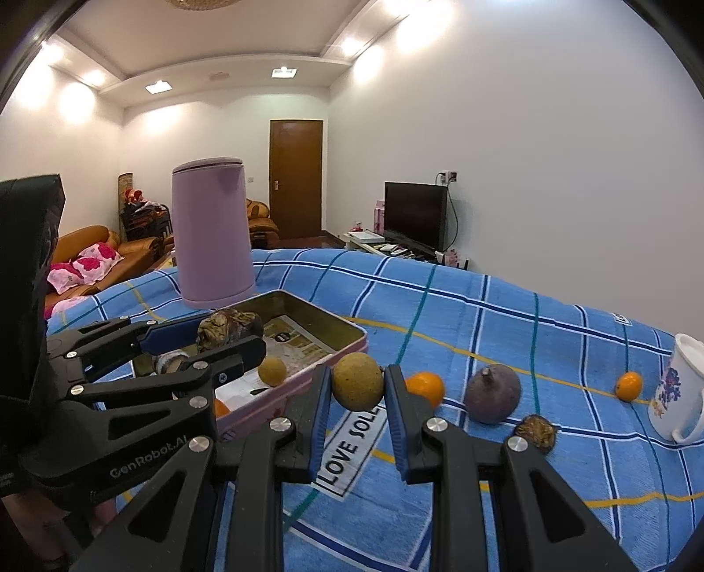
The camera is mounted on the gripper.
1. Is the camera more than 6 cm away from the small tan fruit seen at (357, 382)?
yes
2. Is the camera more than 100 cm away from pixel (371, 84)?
yes
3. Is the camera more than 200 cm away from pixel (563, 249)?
no
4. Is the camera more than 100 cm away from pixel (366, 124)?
yes
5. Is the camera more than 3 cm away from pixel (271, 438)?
yes
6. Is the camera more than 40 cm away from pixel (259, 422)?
no
